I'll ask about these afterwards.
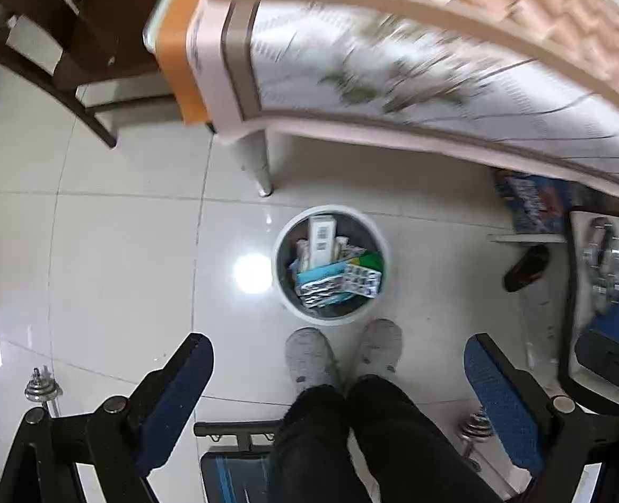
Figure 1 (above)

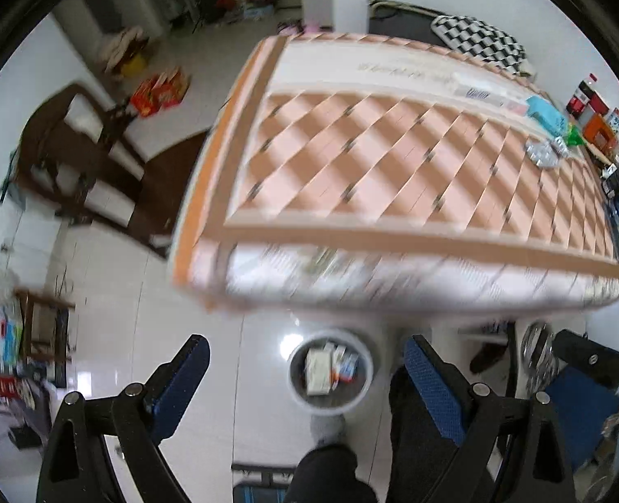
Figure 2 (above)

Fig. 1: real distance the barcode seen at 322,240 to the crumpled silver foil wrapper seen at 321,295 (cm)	11.8
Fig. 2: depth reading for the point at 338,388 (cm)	73.2
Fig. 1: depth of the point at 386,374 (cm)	84.0
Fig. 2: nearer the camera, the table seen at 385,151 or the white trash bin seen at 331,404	table
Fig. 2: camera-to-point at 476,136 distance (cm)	32.6
